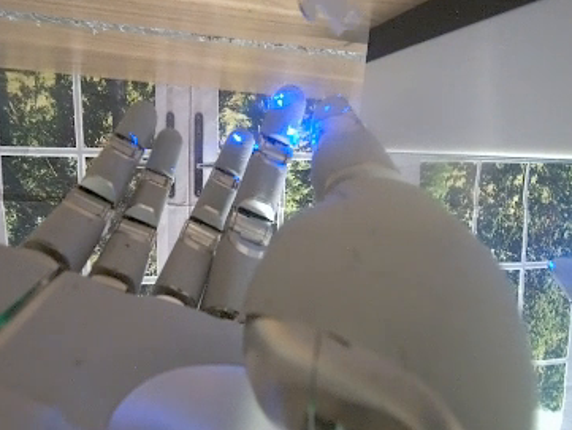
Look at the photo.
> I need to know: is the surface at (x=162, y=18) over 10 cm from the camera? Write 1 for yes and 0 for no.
1
